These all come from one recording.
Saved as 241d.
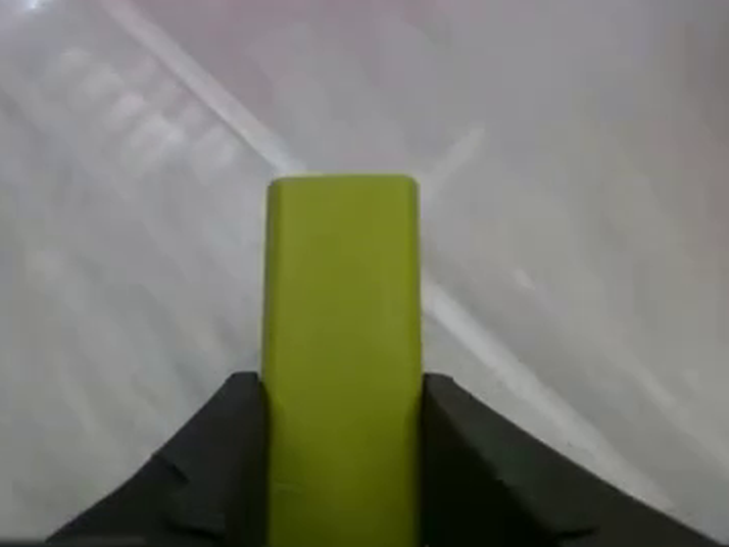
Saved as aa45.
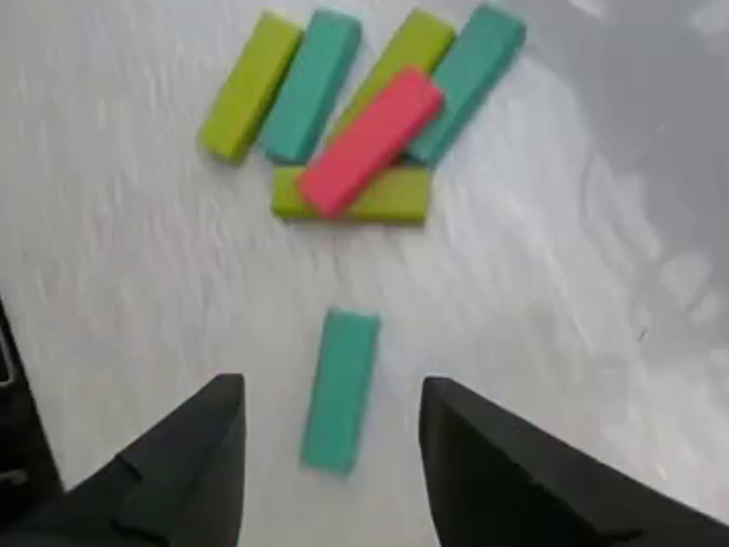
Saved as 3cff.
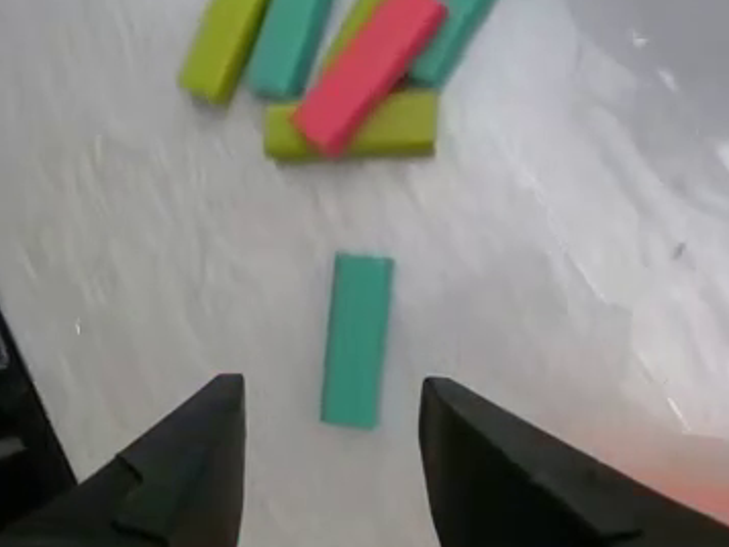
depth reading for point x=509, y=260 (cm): 29.8
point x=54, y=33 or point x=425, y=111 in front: point x=425, y=111
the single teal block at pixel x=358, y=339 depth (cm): 29.6
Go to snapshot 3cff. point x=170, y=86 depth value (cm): 33.4
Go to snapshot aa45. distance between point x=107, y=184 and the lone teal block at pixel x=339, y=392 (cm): 18.5
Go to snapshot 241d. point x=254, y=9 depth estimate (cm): 14.7
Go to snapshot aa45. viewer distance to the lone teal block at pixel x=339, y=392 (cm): 31.7
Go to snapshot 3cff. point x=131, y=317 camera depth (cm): 33.7
